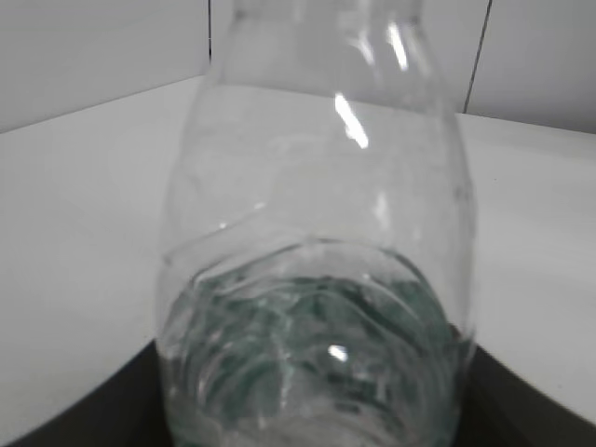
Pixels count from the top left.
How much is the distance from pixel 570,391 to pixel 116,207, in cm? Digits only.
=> 28.9
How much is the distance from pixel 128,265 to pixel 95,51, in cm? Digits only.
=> 33.2
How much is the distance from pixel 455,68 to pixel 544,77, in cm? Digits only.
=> 11.5
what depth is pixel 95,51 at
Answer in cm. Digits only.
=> 49.9
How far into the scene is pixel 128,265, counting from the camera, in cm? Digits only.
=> 26.4
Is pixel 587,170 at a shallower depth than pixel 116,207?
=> no
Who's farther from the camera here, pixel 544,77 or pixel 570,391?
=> pixel 544,77
